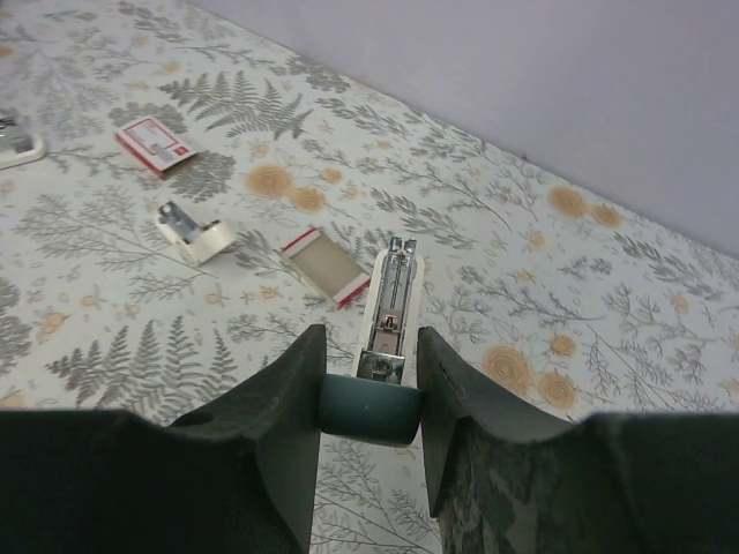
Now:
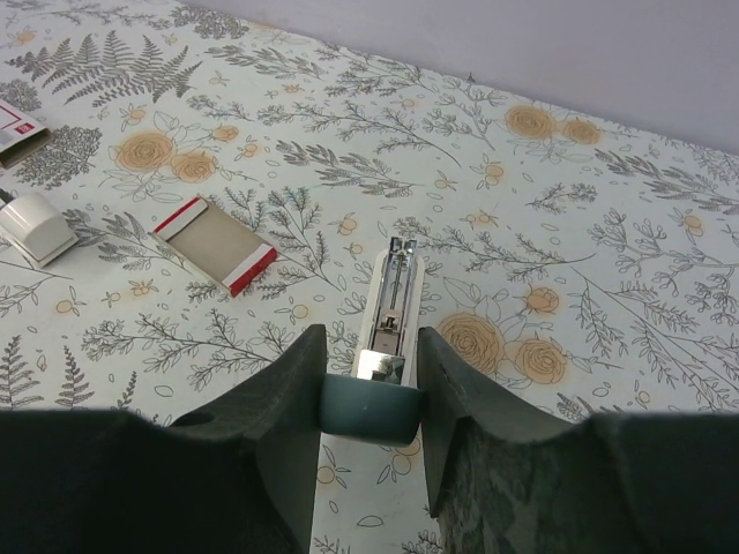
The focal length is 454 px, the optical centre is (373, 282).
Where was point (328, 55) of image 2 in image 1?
[413, 119]
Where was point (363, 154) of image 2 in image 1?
[437, 209]
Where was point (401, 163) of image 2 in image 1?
[466, 221]
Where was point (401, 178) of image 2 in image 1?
[465, 234]
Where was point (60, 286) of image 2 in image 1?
[209, 282]
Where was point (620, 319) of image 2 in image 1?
[617, 368]
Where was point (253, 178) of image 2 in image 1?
[353, 217]
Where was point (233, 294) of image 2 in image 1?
[338, 308]
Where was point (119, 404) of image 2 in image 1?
hidden
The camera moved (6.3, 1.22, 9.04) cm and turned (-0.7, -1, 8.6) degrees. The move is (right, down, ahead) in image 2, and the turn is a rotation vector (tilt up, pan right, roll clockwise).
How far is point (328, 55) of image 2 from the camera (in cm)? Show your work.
Same point in image 1: (413, 119)
Lens distortion: small
Without the rotation = (413, 119) rotated by (0.7, 1, -8.6) degrees = (396, 108)
Shift in x = 396 - 328 = 68 px
Pixels from centre = 396 - 373 = 23 px
Depth = (focal length · move right - pixels from centre · move ahead) / shift = (454 · 6.3 - 23 · 9.04) / 68 = (2860.2 - 207.92) / 68 = 2652.28 / 68 = 39.0 cm
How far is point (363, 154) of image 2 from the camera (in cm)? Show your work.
Same point in image 1: (437, 209)
Lens distortion: small
Without the rotation = (437, 209) rotated by (0.7, 1, -8.6) degrees = (433, 194)
Shift in x = 433 - 363 = 70 px
Pixels from centre = 433 - 373 = 60 px
Depth = (focal length · move right - pixels from centre · move ahead) / shift = (454 · 6.3 - 60 · 9.04) / 70 = (2860.2 - 542.4) / 70 = 2317.8 / 70 = 33.1 cm
